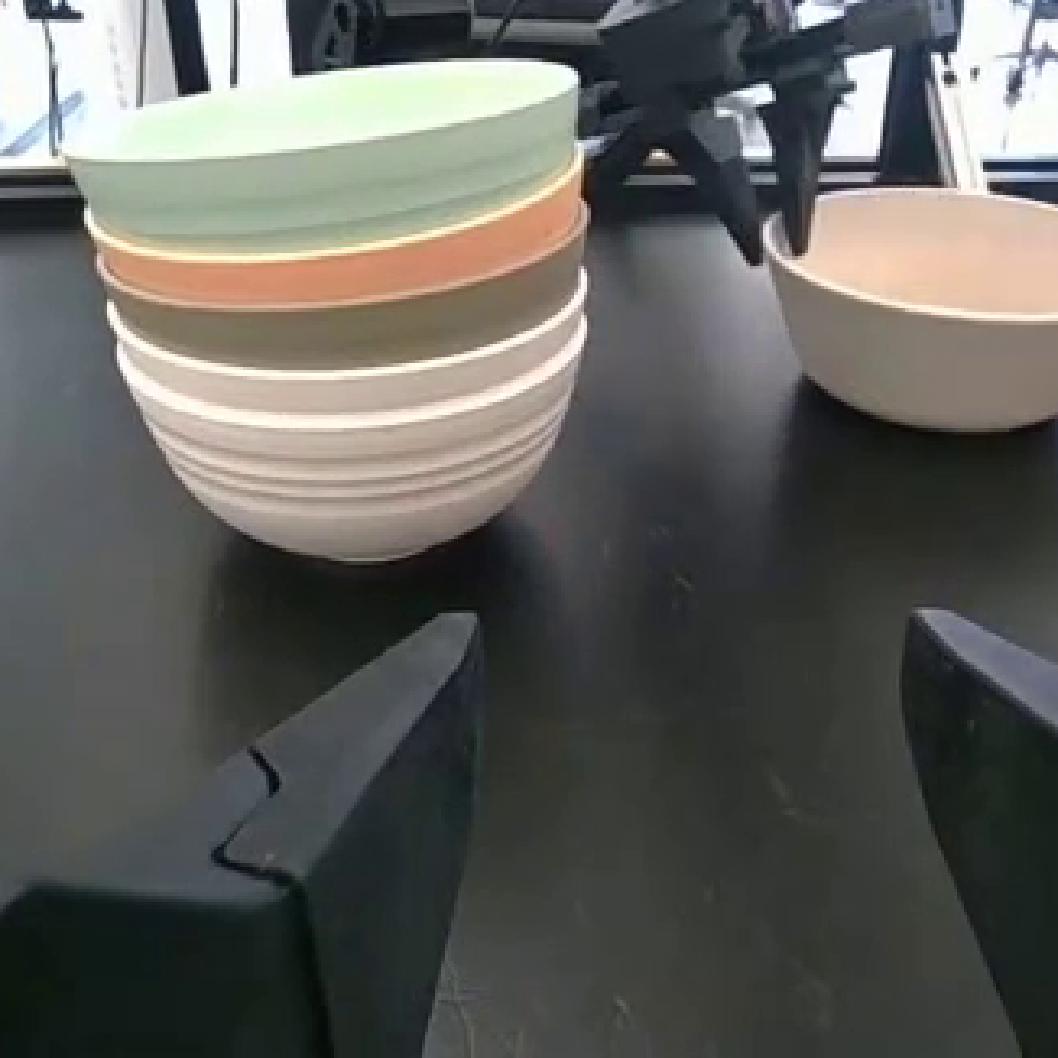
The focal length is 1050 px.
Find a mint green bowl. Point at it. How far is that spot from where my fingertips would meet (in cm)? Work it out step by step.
Where the fingertips would meet: pixel (699, 667), depth ≈ 11.0 cm
Mint green bowl: pixel (329, 160), depth ≈ 26.0 cm
Forward = object depth - fingertip depth = 26.0 - 11.0 = 15.0 cm
Right of the fingertips ≈ -7.8 cm
Down from the fingertips ≈ -9.9 cm
Distance = √(forward² + right² + down²) = √(15.0² + (-7.8)² + (-9.9)²) = 19.6 cm
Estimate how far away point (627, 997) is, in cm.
23.4
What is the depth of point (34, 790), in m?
0.28
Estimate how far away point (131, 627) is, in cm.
33.7
